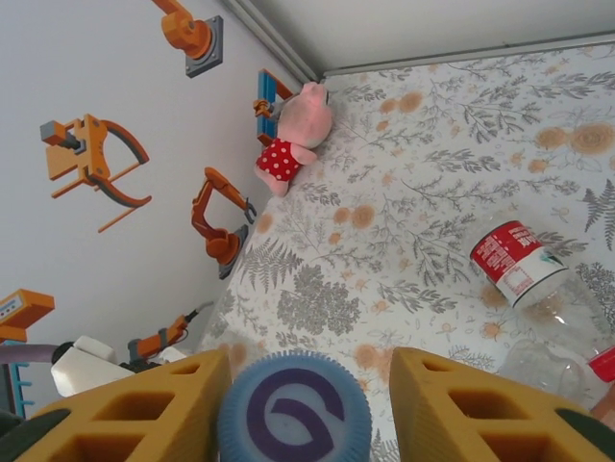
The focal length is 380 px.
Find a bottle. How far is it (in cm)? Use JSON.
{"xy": [539, 286], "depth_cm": 34.3}
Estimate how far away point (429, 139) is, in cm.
55.4
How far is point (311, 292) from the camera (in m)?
0.58
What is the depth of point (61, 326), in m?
0.60
